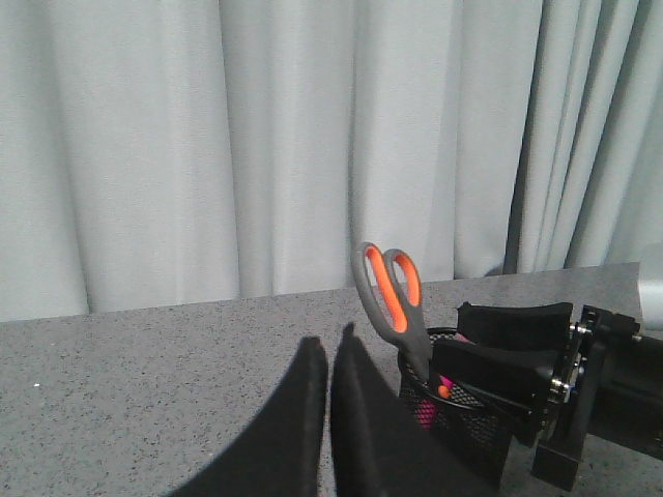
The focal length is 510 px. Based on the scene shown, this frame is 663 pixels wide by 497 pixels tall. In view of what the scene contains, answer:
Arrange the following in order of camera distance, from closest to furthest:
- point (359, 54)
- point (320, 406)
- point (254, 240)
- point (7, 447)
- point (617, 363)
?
point (320, 406)
point (617, 363)
point (7, 447)
point (359, 54)
point (254, 240)

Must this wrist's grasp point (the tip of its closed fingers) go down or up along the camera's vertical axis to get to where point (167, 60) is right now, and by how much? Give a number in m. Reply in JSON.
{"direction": "up", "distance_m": 0.183}

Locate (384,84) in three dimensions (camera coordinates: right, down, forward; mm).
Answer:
(56, -153, 544)

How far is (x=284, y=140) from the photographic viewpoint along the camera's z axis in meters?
0.53

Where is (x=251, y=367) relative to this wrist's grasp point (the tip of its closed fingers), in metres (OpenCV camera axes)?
(-0.075, 0.098, 0.364)

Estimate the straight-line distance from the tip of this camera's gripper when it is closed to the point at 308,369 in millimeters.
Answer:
24

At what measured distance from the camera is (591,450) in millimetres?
414

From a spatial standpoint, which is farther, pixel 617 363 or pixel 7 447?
pixel 7 447

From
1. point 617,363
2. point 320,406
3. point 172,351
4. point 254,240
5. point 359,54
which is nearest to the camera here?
point 320,406

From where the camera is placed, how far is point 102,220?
0.53m

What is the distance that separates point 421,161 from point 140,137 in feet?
0.98

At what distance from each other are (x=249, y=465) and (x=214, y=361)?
44.0 centimetres

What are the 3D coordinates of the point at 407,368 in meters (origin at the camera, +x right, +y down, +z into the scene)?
(0.052, 0.096, 0.351)

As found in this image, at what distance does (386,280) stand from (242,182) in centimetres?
26.3

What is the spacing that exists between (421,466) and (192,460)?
1.186 ft

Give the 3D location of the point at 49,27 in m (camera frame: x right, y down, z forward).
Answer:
(-0.247, -0.175, 0.451)

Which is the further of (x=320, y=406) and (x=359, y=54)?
(x=359, y=54)

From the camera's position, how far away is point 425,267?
0.65m

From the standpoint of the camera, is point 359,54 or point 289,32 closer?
point 289,32

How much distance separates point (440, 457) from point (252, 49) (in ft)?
1.61

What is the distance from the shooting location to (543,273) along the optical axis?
704mm

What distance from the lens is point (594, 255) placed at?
0.73 m

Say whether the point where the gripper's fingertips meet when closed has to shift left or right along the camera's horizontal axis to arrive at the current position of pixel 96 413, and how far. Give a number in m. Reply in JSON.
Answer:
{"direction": "left", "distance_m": 0.189}

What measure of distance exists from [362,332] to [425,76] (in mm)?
279

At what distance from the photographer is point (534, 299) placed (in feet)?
2.10

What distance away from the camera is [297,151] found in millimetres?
538

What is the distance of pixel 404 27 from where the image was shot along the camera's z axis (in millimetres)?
518
